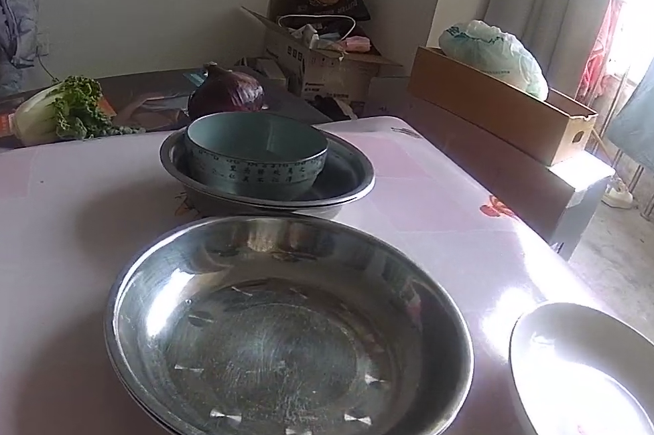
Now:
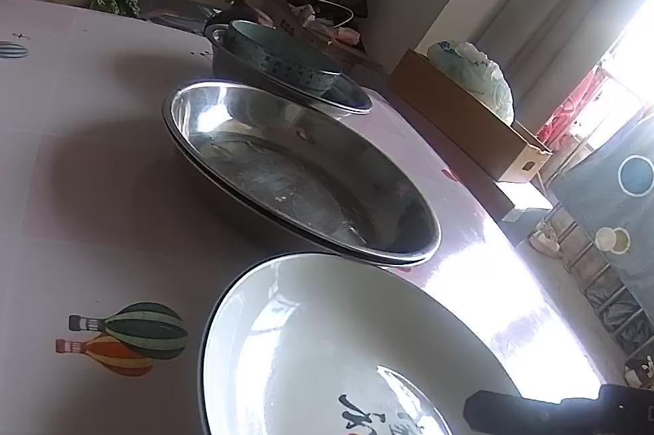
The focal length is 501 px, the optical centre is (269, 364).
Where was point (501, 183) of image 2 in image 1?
[555, 166]
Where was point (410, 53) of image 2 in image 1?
[421, 51]
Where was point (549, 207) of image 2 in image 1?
[610, 167]
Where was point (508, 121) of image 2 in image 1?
[542, 96]
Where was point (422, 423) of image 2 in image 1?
out of view
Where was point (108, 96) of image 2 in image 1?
[71, 278]
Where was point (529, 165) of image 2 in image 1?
[578, 136]
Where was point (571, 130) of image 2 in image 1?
[609, 69]
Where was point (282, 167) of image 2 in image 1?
[277, 311]
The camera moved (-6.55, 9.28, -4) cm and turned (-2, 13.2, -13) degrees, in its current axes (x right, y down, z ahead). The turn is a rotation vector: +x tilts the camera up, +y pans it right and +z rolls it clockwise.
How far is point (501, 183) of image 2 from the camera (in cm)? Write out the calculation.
Match in image 1: (555, 166)
Lens distortion: too large to triangulate
Estimated depth: about 99.5 cm
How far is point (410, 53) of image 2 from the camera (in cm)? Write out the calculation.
Match in image 1: (421, 51)
Lens distortion: too large to triangulate
Estimated depth: about 99.5 cm
